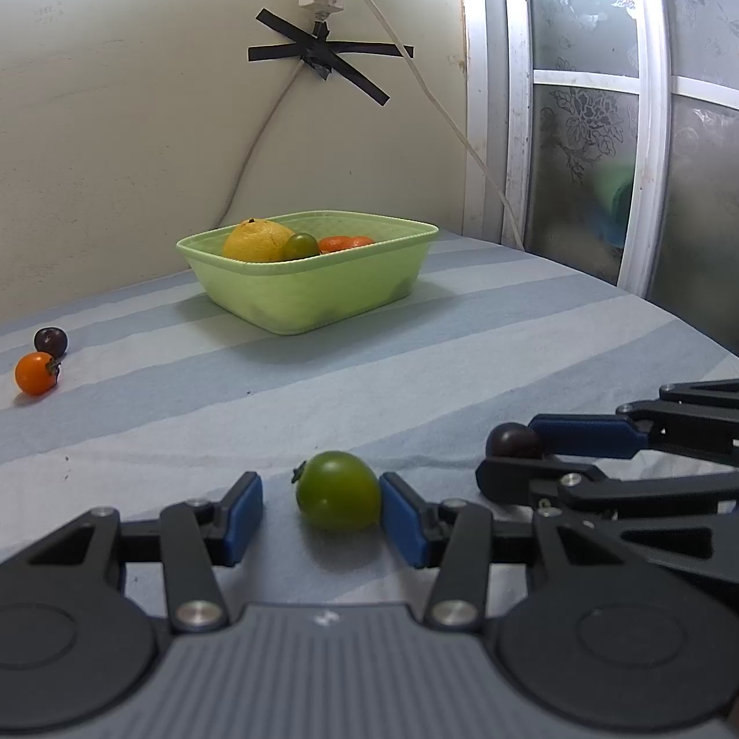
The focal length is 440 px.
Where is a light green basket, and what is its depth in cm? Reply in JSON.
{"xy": [315, 286], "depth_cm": 26.3}
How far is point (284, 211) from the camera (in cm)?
50.4
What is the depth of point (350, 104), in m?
0.467
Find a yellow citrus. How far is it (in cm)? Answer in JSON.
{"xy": [257, 239], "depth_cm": 31.2}
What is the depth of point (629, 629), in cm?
4.5
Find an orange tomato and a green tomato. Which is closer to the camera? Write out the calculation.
Orange tomato: at (35, 373), depth ≈ 22.8 cm
Green tomato: at (338, 490), depth ≈ 13.4 cm
Comparison: 13.4 < 22.8
Closer: green tomato
